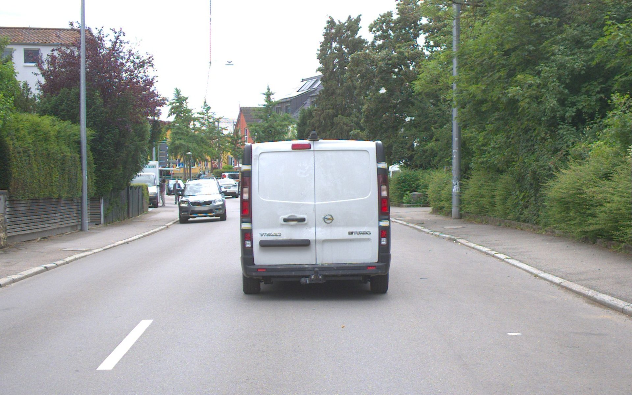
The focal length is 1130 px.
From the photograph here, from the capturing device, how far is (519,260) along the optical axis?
19.6m

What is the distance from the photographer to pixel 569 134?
25.4m

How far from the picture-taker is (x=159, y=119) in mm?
40542

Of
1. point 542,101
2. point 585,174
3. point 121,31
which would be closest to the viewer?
point 585,174

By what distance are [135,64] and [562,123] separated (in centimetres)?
1785

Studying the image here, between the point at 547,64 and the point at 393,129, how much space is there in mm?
30997

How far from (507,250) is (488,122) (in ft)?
44.4

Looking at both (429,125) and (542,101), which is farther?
(429,125)

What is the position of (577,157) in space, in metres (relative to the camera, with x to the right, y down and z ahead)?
(5.77, -0.79, 24.68)

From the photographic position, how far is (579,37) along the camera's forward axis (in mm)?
26113

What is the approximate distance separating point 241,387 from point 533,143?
2033cm

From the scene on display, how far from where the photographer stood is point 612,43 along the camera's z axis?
24.8 metres

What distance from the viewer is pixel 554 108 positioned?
25.5m

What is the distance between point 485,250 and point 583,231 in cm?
229

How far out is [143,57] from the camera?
38.7m

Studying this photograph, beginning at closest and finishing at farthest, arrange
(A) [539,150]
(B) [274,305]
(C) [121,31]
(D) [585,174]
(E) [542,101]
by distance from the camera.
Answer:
(B) [274,305], (D) [585,174], (E) [542,101], (A) [539,150], (C) [121,31]

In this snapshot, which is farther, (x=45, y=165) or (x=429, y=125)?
(x=429, y=125)

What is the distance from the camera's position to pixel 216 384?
8.46 m

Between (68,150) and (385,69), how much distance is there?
29.0 m

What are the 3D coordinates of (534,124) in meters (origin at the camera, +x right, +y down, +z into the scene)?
(5.36, -1.67, 27.43)

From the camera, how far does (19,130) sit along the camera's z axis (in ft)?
84.1

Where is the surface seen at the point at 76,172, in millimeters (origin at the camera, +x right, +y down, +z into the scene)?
(-6485, -564, 30843)

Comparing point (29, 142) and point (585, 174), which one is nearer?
point (585, 174)
